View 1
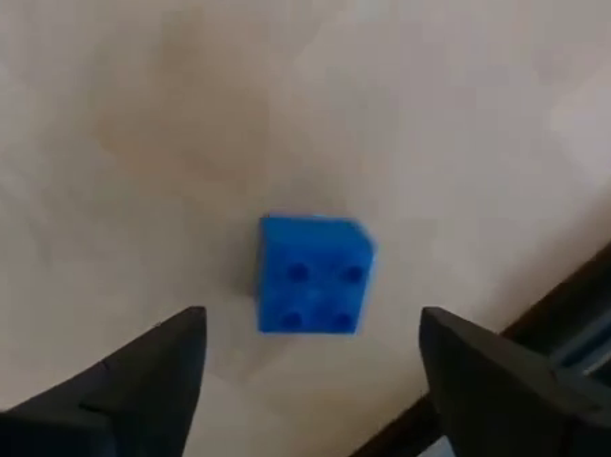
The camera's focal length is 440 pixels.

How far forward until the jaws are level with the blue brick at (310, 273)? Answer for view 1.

Approximately 0.020 m.

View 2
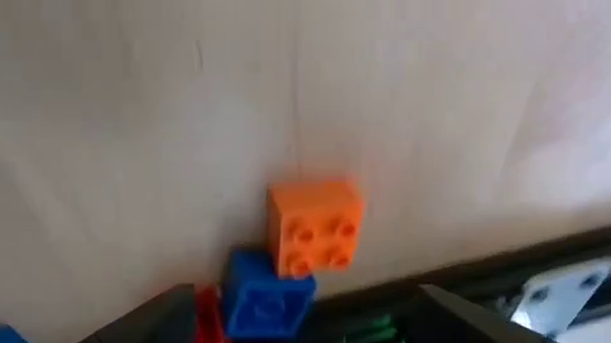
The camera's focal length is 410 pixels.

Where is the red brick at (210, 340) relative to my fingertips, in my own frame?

0.033 m left, 0.044 m down and 0.042 m forward.

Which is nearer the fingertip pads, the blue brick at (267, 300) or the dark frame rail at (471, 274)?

The blue brick.

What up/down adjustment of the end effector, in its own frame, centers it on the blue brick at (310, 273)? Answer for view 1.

0.004 m up.

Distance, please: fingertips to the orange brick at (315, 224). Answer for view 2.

Approximately 0.043 m.

